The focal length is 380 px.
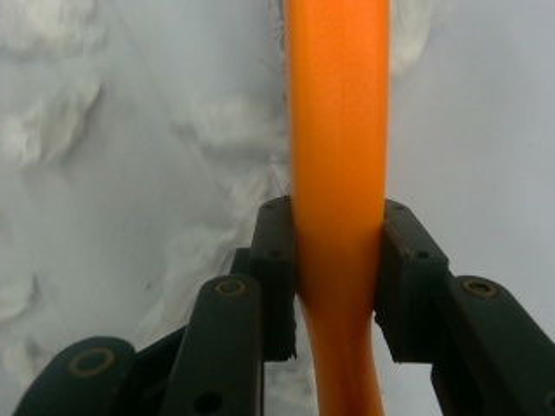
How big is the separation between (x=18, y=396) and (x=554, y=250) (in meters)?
0.263

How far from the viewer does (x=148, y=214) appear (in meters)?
0.184

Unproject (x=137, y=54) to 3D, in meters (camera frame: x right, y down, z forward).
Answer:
(-0.068, -0.075, 0.187)

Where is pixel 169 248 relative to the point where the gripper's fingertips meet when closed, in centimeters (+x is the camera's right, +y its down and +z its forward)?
(-6.6, 1.3, 7.0)

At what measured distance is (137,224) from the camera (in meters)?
0.184

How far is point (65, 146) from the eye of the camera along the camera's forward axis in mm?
176

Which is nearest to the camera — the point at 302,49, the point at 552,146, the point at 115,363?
the point at 115,363

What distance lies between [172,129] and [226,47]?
0.155 feet

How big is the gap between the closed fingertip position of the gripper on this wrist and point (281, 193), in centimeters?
7.0

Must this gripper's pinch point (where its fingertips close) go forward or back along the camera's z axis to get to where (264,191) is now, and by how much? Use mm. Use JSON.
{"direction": "forward", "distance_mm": 68}

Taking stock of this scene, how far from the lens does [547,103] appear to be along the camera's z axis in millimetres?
170

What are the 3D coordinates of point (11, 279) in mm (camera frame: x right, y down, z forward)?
(-128, 35, 188)

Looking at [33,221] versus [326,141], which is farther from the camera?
[33,221]

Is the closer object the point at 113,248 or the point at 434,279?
the point at 434,279

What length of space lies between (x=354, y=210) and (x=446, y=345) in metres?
0.033

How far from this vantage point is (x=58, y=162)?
0.188m

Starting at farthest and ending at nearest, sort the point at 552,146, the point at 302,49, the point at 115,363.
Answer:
the point at 552,146 → the point at 302,49 → the point at 115,363

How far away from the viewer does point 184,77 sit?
7.29 inches

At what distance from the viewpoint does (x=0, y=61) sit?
19.3 centimetres

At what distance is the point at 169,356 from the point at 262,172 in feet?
0.394

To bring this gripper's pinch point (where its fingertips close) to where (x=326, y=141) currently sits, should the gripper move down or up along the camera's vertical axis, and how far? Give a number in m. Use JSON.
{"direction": "up", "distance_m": 0.021}

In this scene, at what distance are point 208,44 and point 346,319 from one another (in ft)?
0.494

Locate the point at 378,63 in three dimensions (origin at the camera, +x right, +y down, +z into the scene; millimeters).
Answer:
(22, -31, 79)

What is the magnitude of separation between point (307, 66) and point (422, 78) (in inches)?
4.63

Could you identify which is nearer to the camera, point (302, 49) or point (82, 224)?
point (302, 49)

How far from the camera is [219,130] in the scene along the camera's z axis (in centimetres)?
18.2

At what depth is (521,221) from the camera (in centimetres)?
16.9
